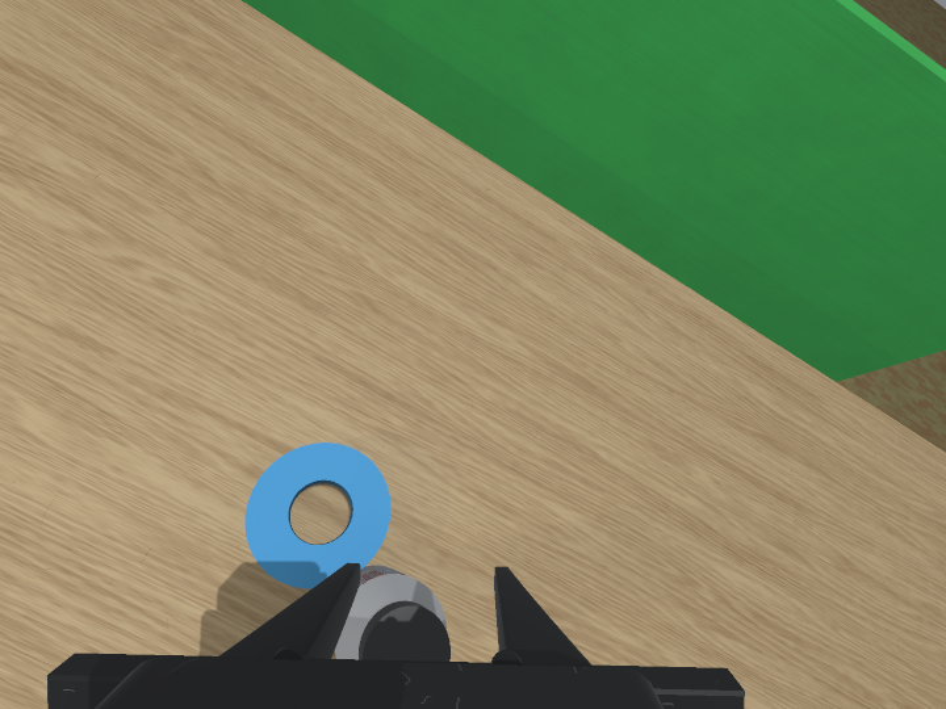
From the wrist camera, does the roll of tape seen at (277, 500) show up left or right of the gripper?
It's left for the roll of tape seen at (277, 500).
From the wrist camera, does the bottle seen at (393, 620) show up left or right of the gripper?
It's left for the bottle seen at (393, 620).
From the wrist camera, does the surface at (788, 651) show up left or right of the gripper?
It's right for the surface at (788, 651).
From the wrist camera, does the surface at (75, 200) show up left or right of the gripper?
It's left for the surface at (75, 200).
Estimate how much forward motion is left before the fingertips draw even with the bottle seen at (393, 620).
That'd be 31 millimeters.
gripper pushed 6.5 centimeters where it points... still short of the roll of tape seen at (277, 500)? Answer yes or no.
Yes
